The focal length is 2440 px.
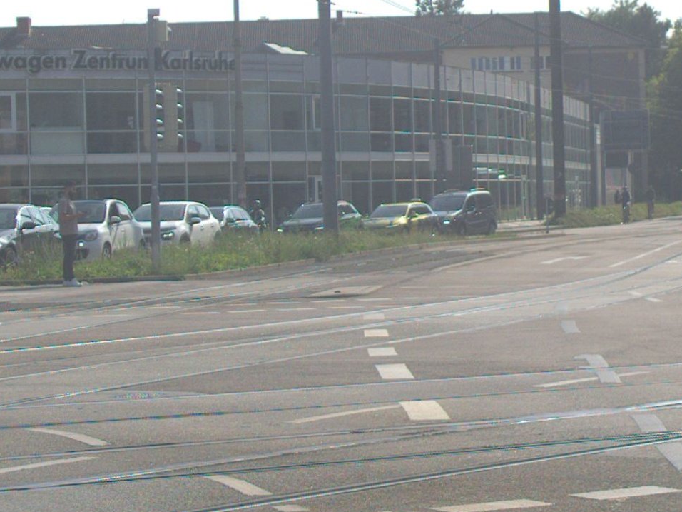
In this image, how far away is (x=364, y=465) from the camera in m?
13.3

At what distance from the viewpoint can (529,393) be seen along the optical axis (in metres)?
17.9

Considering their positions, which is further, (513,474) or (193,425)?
(193,425)

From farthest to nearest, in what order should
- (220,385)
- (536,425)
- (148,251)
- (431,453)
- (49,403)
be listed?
1. (148,251)
2. (220,385)
3. (49,403)
4. (536,425)
5. (431,453)

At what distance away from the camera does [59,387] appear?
1942 cm

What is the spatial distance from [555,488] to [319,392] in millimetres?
6535

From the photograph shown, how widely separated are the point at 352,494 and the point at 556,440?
2.73 m

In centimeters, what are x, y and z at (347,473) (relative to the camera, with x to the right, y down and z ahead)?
(3, 115, 1300)

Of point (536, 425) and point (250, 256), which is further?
point (250, 256)

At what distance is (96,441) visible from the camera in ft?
48.6

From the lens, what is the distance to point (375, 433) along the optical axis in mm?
15129

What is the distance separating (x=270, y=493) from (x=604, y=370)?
827cm

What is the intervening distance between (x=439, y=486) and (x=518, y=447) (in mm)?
1581

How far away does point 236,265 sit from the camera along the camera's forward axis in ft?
150

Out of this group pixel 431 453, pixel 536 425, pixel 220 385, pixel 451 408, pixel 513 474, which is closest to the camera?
pixel 513 474

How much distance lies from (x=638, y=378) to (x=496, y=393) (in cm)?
168

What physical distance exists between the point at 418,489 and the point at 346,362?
9.51 metres

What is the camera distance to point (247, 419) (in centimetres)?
1618

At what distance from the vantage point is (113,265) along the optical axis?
146 feet

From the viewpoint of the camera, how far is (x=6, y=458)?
1403 centimetres

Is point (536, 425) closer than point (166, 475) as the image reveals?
No

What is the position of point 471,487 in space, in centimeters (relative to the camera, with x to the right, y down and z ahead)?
(65, 114, 1217)

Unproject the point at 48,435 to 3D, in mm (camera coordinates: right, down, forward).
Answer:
(-1840, 1120, 15368)
